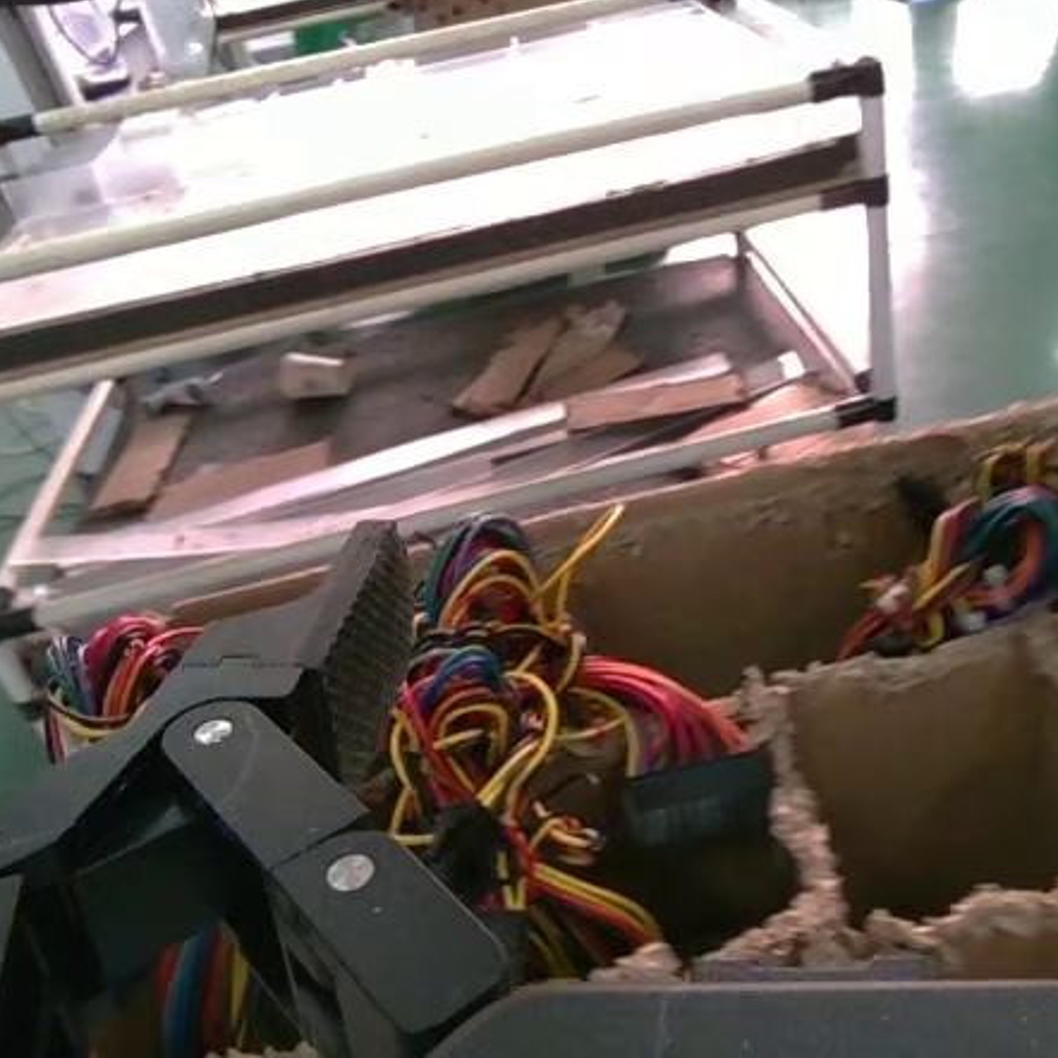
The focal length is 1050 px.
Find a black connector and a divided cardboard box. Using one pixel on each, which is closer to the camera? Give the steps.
Black connector: at (702, 800), depth ~ 29.6 cm
Divided cardboard box: at (970, 819), depth ~ 35.3 cm
Compare the depths: 29.6 < 35.3
Closer: black connector
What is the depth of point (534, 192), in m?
1.07
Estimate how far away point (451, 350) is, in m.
1.67
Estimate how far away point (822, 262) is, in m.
2.49
